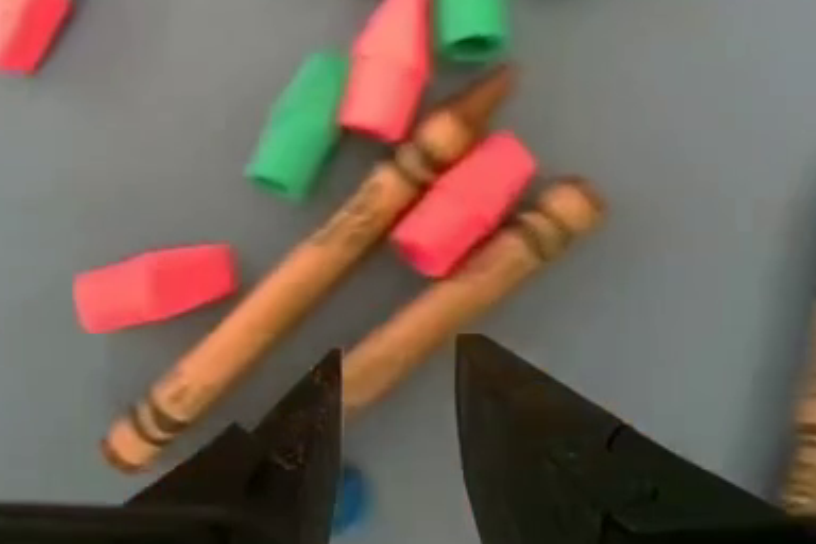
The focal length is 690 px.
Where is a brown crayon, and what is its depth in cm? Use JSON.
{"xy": [317, 262], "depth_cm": 11.1}
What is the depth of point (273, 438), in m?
0.070
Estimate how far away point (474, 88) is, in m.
0.109
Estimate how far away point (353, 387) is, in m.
0.114
